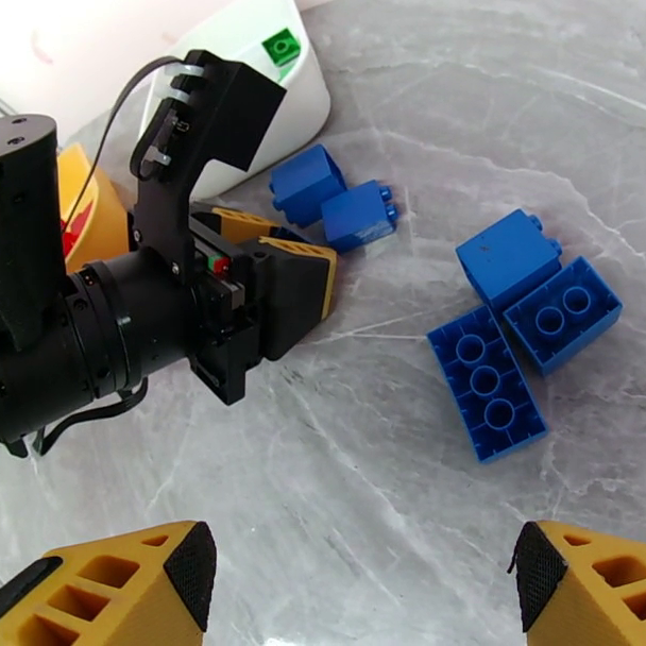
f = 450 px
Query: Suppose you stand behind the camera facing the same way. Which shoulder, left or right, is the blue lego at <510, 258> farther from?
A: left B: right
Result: A
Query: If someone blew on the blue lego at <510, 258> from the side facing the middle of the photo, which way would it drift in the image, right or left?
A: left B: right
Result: B
